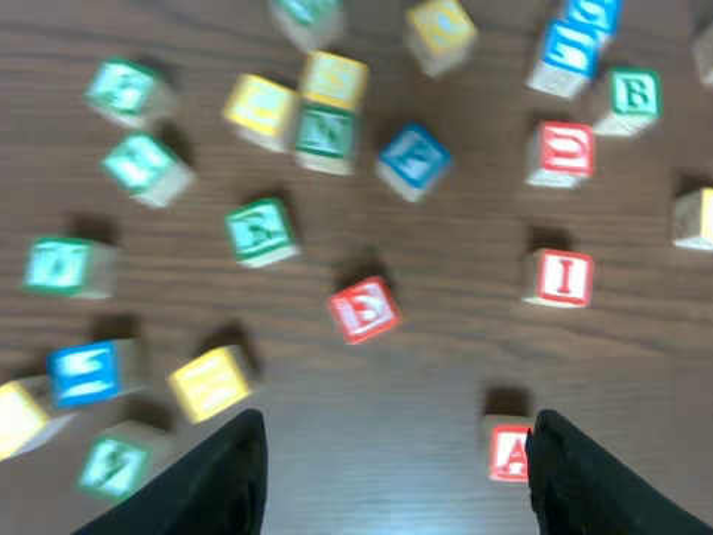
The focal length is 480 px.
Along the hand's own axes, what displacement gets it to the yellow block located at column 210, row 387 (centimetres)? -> 10 centimeters left, 10 centimeters down, 13 centimeters forward
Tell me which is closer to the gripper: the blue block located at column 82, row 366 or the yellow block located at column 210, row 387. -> The yellow block
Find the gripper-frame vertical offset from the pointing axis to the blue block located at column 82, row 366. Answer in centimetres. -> 9 centimeters down
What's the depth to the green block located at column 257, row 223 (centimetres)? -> 27 centimeters
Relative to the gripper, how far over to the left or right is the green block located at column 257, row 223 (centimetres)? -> 8 centimeters left
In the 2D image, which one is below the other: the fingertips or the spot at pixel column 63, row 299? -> The fingertips
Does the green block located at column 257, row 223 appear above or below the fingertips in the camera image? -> Above
